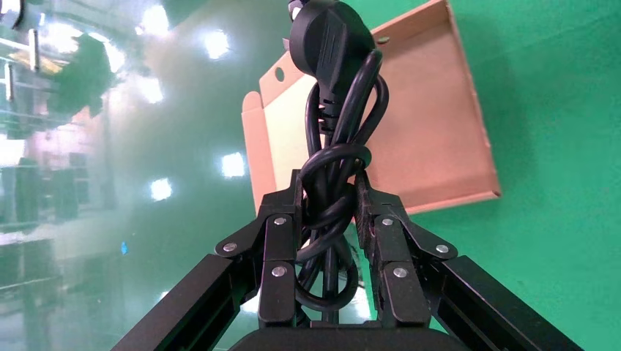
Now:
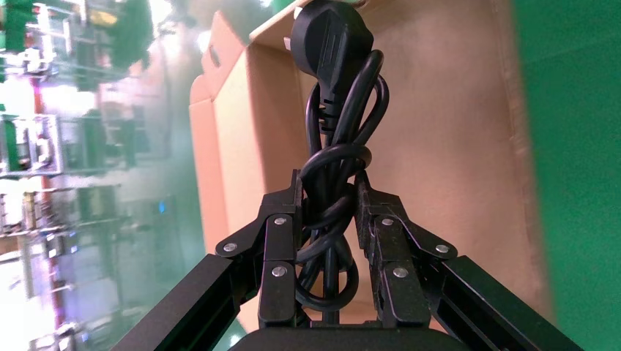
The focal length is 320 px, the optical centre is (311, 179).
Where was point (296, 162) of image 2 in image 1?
hidden
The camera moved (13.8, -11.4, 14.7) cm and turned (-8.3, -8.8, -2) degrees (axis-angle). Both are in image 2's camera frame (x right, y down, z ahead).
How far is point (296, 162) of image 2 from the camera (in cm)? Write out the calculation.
Match in image 1: hidden, so can't triangulate
Estimated depth: about 31.6 cm
